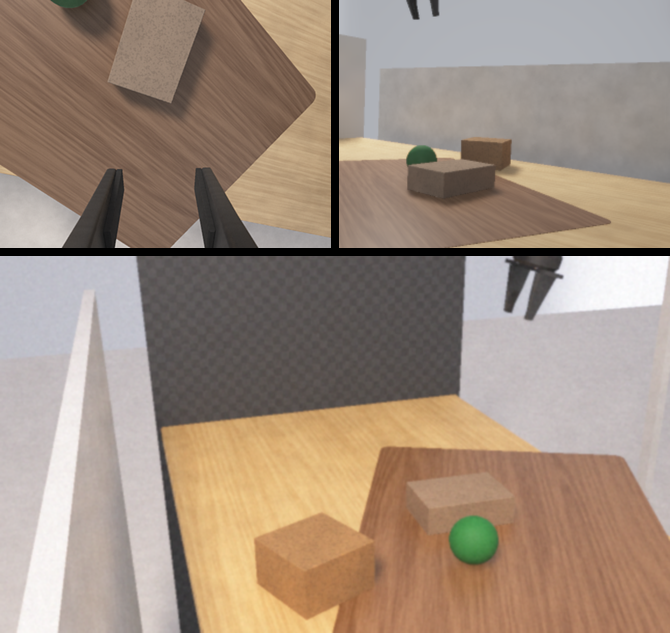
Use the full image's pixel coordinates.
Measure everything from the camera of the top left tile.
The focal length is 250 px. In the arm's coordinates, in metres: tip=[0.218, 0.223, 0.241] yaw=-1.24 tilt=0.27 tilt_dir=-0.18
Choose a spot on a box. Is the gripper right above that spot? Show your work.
Box: at (155, 46)
Going straight down, the gripper lands at: (132, 89)
Offset right in the image ≈ 0.033 m
Offset up in the image ≈ 0.064 m
Image right, in the arm's axes = (cos(yaw), sin(yaw)) = (cos(-1.24), sin(-1.24)) = (0.325, -0.946)
Image up, in the arm's axes = (-sin(yaw), cos(yaw)) = (0.946, 0.325)
Move = offset right × image right + offset up × image up = 0.033 × (0.325, -0.946) + 0.064 × (0.946, 0.325) = (0.071, -0.010) m
New position = tip + move = (0.218, 0.223) + (0.071, -0.010) = (0.289, 0.213) m
Distance to move = √(0.071² + (-0.010)²) = 0.072 m
Lined up (within 0.02 m)? 0.072 ≥ 0.02, so no
